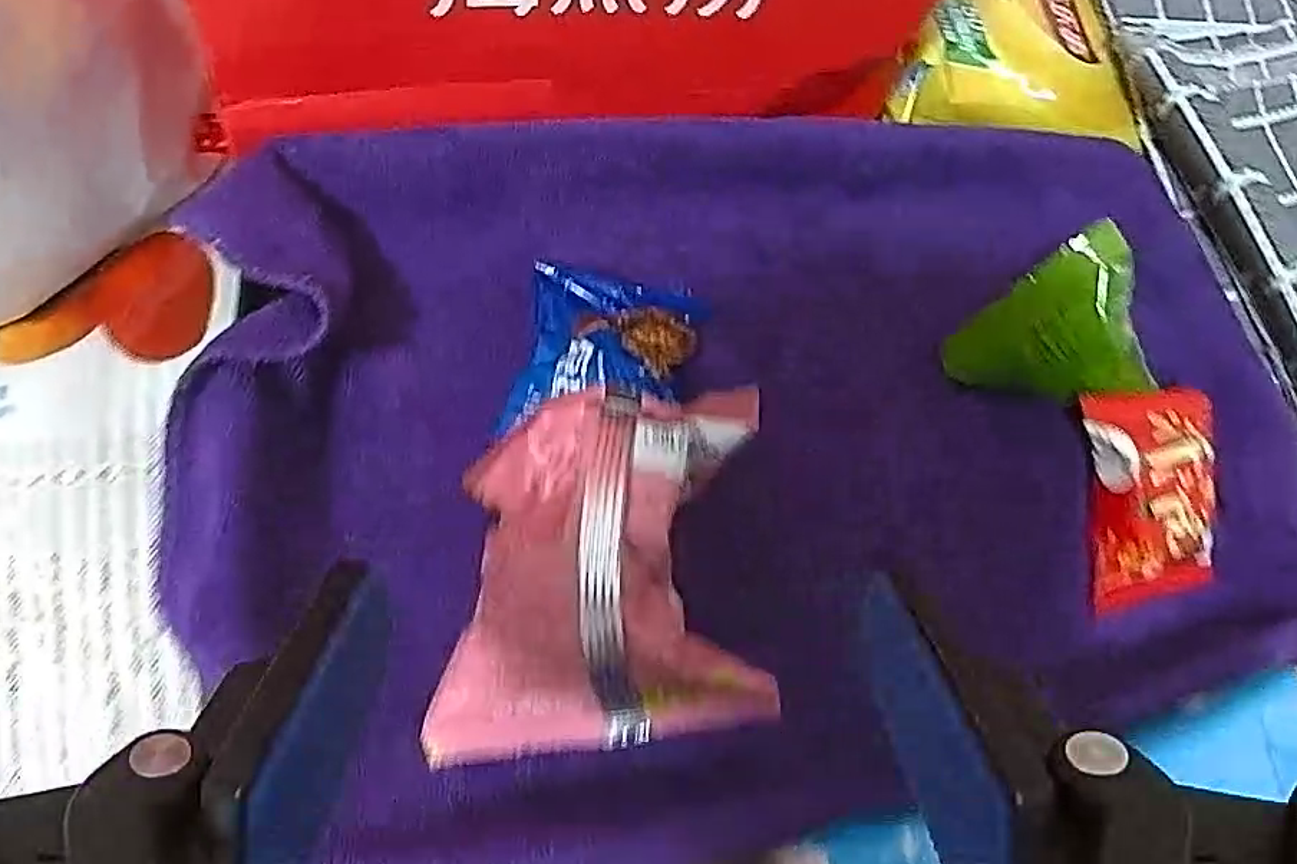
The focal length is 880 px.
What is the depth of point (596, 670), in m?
0.178
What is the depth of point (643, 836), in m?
0.171
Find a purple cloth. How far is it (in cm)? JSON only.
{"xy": [327, 428], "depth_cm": 23.3}
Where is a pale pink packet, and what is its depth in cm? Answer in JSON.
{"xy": [574, 648], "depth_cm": 17.8}
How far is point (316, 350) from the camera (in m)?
0.233
